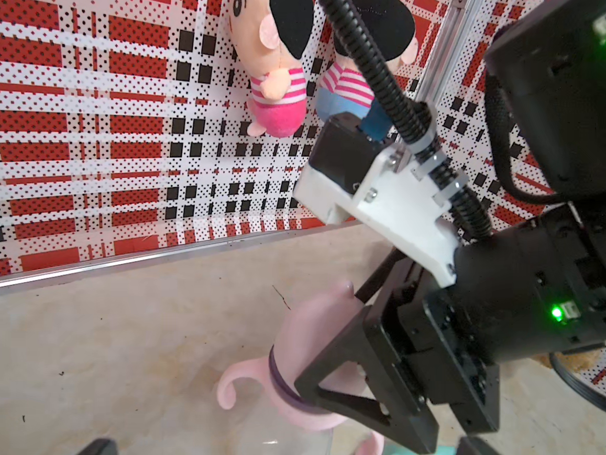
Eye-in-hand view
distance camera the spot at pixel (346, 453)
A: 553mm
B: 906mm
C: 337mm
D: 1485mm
C: 337mm
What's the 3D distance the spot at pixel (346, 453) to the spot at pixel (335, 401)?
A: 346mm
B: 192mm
B: 192mm
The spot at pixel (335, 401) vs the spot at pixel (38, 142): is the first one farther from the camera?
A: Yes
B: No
B: No
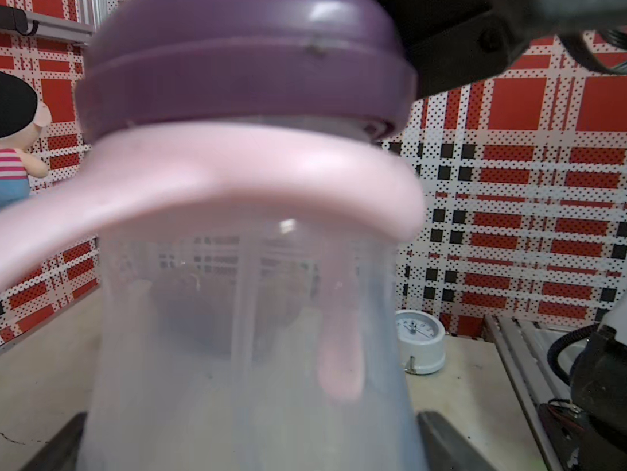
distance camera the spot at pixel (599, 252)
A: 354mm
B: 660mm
B: 660mm
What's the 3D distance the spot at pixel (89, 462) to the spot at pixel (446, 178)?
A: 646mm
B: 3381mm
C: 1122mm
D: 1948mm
A: 646mm
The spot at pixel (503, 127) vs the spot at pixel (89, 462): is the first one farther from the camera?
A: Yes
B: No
A: Yes
